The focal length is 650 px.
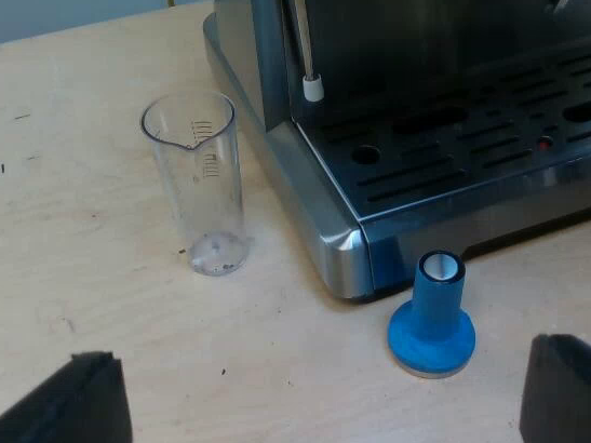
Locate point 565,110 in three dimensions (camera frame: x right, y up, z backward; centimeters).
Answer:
(18.4, 7.5, -44.9)

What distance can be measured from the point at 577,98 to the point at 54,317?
37.8 cm

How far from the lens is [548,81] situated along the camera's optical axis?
0.473 m

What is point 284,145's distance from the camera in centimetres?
44.3

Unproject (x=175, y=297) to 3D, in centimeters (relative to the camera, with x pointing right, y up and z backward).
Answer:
(-7.7, -4.9, -42.1)

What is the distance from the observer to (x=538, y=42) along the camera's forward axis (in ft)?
1.622

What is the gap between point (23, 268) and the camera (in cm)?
44.7

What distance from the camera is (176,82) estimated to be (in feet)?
1.973

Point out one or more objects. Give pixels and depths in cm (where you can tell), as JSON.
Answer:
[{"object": "steam wand", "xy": [305, 35], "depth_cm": 40.3}, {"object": "clear measuring glass", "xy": [197, 183]}, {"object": "blue tamper", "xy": [432, 321], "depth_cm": 34.9}]

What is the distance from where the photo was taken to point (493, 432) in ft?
1.123

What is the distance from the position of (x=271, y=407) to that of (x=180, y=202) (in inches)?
5.10

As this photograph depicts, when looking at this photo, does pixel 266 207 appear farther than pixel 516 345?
Yes

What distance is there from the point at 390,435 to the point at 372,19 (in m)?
0.258

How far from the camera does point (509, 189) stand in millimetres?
398

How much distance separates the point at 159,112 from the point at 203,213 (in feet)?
0.206

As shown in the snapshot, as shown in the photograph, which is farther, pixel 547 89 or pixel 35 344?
pixel 547 89

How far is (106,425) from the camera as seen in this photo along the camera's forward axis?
0.108m

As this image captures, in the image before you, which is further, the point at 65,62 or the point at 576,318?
the point at 65,62
